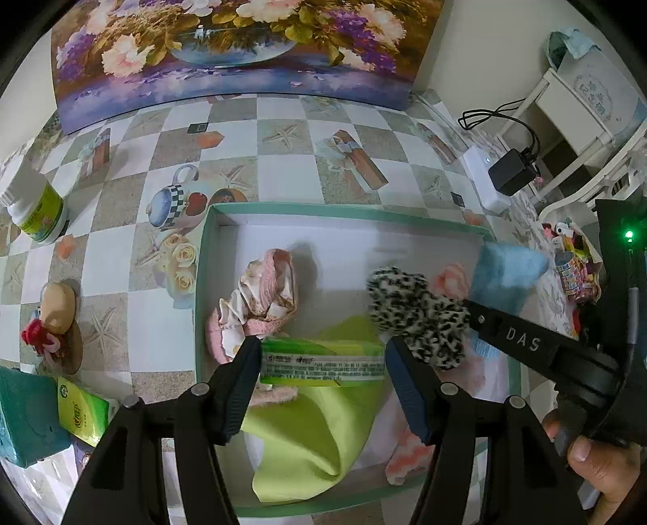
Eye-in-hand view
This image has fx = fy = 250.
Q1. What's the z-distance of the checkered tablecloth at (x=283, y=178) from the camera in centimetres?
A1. Approximately 23.0 cm.

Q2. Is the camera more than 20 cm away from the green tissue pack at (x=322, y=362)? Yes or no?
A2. No.

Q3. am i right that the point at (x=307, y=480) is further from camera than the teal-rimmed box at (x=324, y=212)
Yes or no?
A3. No.

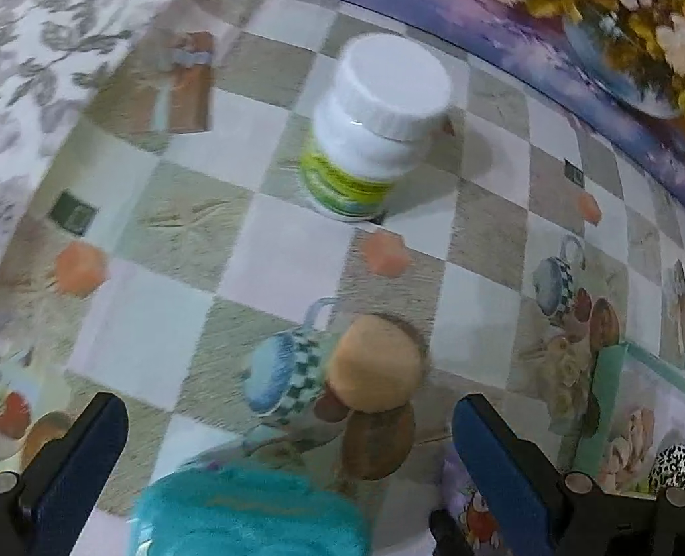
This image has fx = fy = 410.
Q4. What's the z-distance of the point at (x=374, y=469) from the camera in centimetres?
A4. Approximately 20.7 cm.

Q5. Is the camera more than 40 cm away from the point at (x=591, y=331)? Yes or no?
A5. No.

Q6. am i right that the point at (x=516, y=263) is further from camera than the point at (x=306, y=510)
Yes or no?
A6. Yes.

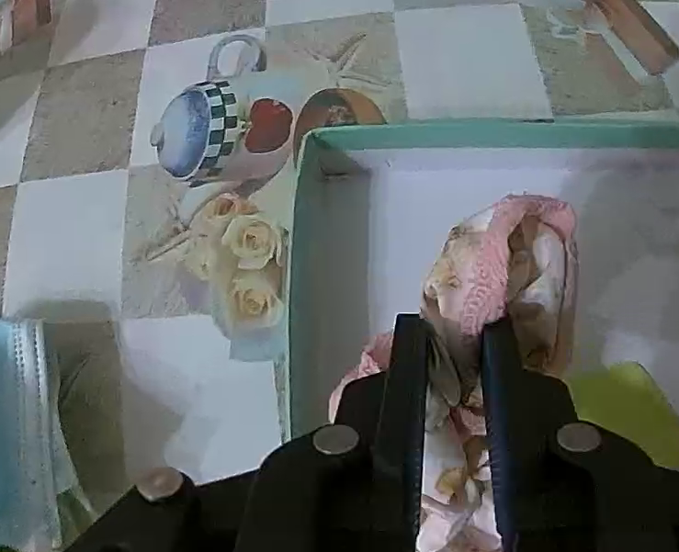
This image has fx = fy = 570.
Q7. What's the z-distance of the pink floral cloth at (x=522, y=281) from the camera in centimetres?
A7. Approximately 13.6 cm.

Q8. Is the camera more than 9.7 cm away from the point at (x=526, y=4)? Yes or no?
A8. Yes.

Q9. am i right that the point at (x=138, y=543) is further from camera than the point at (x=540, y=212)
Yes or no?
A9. No.

